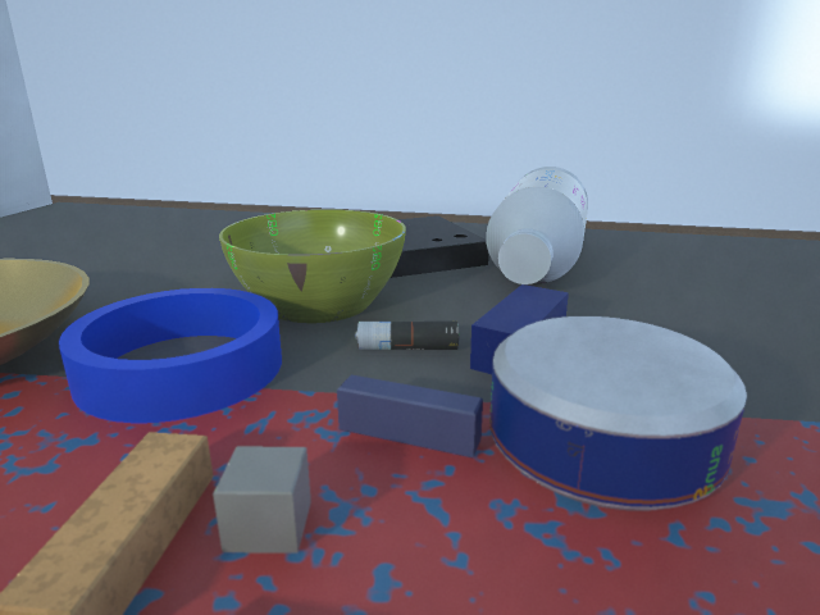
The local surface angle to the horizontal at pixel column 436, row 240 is 1°.
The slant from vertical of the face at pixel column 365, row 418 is 0°.
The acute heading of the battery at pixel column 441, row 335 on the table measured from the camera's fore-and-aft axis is 90°.
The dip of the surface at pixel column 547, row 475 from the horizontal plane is 89°.
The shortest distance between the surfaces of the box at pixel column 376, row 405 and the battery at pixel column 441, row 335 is 6 centimetres.
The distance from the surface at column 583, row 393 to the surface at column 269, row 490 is 10 centimetres.
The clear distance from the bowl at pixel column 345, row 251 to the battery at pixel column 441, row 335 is 2 centimetres.
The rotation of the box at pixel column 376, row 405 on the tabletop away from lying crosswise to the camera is 20°.
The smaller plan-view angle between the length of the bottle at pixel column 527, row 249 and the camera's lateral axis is 73°.
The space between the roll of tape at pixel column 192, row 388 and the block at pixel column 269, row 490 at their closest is 6 centimetres.
